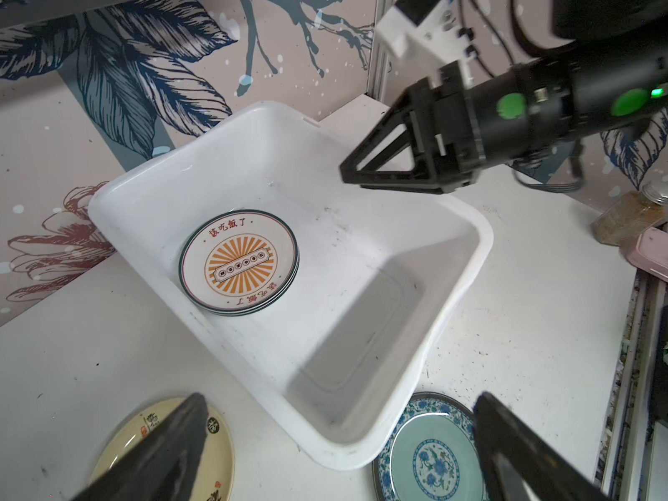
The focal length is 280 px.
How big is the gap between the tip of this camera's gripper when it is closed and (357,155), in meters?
0.18

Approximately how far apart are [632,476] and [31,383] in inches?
29.63

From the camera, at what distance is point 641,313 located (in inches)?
17.92

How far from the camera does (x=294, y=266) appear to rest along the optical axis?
1.439 feet

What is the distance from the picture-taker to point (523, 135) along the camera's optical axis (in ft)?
0.60

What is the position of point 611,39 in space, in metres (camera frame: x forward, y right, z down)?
(0.155, 0.159, -0.113)

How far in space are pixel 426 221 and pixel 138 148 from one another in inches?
17.99

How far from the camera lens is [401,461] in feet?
1.10

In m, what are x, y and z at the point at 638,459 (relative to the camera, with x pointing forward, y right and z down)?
(0.345, 0.376, 0.240)

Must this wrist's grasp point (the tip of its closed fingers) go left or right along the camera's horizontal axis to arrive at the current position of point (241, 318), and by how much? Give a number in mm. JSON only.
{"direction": "left", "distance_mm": 137}

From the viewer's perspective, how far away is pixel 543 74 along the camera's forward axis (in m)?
0.17

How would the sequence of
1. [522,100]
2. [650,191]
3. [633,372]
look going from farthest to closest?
1. [650,191]
2. [633,372]
3. [522,100]

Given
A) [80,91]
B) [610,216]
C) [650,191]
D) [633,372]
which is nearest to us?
[80,91]

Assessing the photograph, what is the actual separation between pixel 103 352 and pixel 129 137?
295 mm

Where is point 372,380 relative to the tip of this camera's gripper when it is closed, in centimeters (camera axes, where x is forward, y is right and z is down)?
(28.6, 5.1, 11.5)

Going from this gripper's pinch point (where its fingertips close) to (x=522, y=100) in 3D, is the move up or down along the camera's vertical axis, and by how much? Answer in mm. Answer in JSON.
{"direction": "up", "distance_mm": 138}

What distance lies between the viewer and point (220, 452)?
333mm

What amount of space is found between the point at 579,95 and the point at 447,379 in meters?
0.34

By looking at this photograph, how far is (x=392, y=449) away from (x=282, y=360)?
6.72 inches

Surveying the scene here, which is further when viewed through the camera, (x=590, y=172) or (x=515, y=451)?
(x=590, y=172)

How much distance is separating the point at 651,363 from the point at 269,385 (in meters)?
0.55

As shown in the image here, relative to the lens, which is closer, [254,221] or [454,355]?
[454,355]

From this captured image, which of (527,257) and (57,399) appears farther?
(527,257)

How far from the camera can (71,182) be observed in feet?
1.32

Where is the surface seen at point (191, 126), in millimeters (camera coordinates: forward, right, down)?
(492, -250, -203)

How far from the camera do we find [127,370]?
1.260 feet

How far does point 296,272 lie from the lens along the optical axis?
44.0cm
